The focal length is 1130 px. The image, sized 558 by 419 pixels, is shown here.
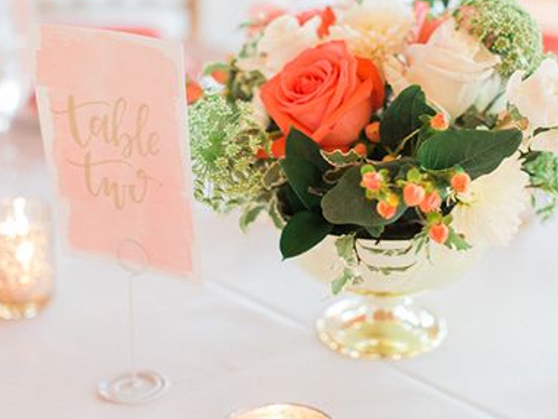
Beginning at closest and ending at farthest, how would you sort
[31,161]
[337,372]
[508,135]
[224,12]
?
[508,135] < [337,372] < [31,161] < [224,12]

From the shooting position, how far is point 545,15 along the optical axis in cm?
313

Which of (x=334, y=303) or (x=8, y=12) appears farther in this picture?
(x=8, y=12)

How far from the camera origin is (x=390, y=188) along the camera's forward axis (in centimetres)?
79

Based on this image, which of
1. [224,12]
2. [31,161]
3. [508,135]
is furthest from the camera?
[224,12]

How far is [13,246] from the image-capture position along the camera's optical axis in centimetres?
102

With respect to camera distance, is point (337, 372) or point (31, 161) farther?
point (31, 161)

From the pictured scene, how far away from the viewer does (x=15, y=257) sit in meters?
1.02

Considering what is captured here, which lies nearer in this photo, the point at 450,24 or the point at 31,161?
the point at 450,24

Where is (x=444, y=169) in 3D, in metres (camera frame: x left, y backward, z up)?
(-0.12, -0.80, 0.03)

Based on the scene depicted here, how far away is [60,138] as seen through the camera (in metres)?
0.87

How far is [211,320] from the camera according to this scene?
40.2 inches

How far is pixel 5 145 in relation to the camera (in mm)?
1398

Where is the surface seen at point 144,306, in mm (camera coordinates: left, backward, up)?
(123, -1047, -89)

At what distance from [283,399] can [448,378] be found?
14 centimetres

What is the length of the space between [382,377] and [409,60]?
0.85 feet

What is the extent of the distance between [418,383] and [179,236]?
23 centimetres

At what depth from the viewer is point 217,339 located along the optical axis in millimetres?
990

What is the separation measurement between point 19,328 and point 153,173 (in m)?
0.26

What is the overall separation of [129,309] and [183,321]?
0.27 feet

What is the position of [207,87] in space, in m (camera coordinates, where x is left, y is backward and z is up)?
(0.06, -0.93, 0.10)

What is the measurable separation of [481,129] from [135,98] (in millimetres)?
250

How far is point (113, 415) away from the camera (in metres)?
0.88
